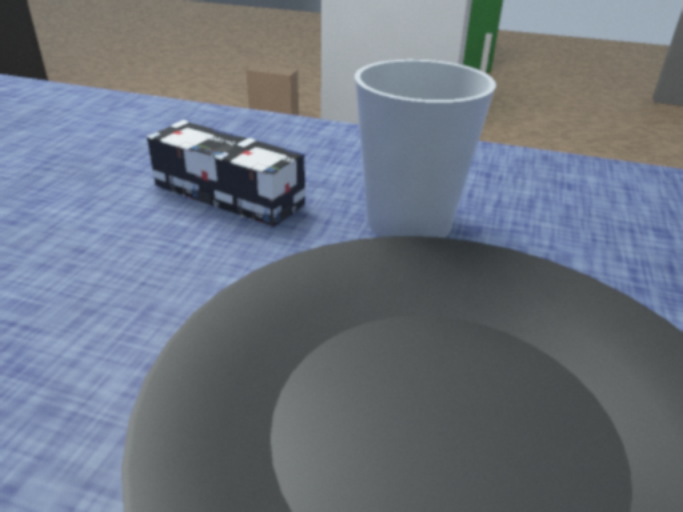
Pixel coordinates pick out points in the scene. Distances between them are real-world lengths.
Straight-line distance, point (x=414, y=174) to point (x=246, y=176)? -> 12 centimeters.
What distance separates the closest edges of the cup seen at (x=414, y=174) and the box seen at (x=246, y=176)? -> 4 centimeters.
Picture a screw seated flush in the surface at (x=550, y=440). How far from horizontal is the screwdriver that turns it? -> 90°.
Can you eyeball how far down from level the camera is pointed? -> 34°.
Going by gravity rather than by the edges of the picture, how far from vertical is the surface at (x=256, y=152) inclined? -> 90°.
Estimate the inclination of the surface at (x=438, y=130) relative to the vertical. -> 7°.
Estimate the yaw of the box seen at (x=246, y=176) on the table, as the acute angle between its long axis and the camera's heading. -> 60°.
